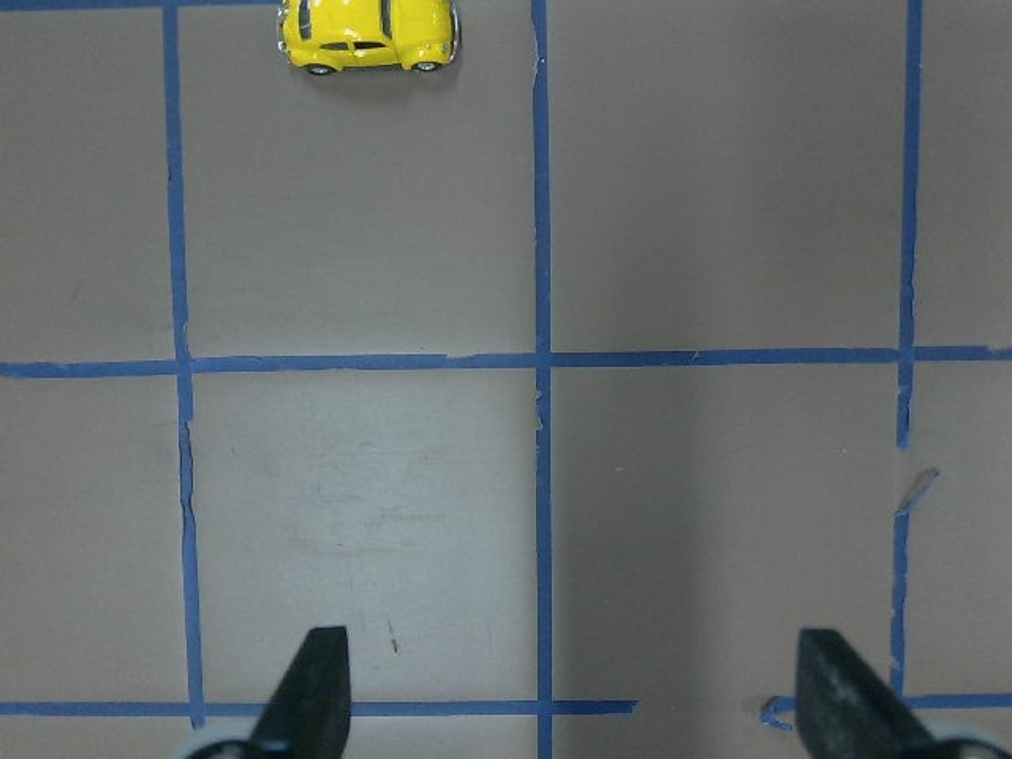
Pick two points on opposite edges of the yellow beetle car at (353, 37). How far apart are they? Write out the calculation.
True size ≈ 11.5 cm
Edge pixels: (279, 37), (459, 37)
Size in pixels = 459 − 279 = 180 px
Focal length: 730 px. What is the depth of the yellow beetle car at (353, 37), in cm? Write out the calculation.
Distance from the camera = focal length × true size / size in pixels = 730 × 11.5 / 180 = 46.6 cm
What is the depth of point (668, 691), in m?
0.506
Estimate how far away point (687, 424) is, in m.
0.494
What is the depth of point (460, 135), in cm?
48.4
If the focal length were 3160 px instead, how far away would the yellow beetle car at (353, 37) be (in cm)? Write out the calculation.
Distance from the camera = focal length × true size / size in pixels = 3160 × 11.5 / 180 = 201.9 cm
